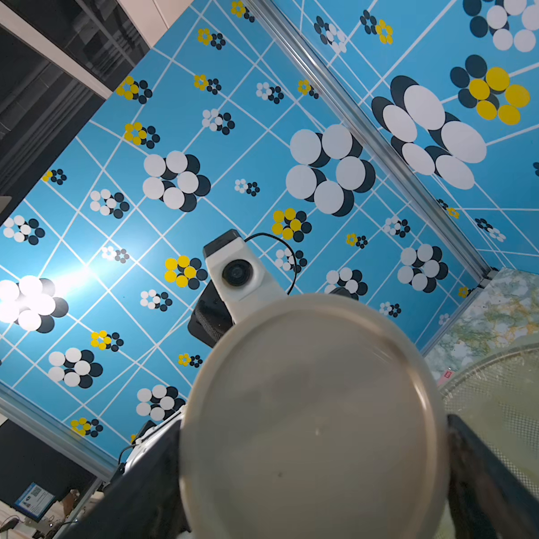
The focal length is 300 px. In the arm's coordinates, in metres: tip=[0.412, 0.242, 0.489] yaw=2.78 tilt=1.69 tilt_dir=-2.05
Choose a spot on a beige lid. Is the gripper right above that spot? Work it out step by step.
Beige lid: at (315, 452)
Where the gripper would land: (305, 435)
Error right in the picture ~ 0.006 m
Error up in the picture ~ -0.011 m
Picture right, in the arm's axes = (cos(yaw), sin(yaw)) = (cos(2.78), sin(2.78)) = (-0.935, 0.354)
Picture up, in the arm's axes = (-sin(yaw), cos(yaw)) = (-0.354, -0.935)
Move = error right * picture right + error up * picture up = 0.006 * (-0.935, 0.354) + (-0.011) * (-0.354, -0.935) = (-0.002, 0.012) m
Goal = tip + move = (0.412, 0.242) + (-0.002, 0.012) = (0.410, 0.254) m
Length of the move = sqrt((-0.002)**2 + 0.012**2) = 0.012 m
Lined up (within 0.02 m)? 0.012 < 0.02, so yes
